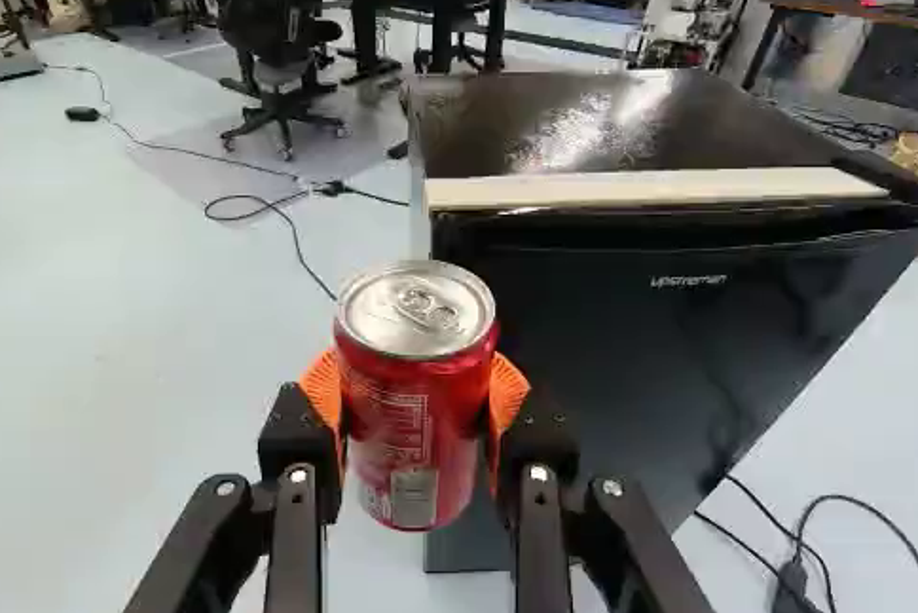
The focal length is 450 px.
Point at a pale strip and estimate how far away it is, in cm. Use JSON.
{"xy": [655, 186], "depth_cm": 41.5}
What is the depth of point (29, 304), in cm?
145.4
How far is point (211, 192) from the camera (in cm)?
200.5
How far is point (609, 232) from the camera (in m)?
0.392
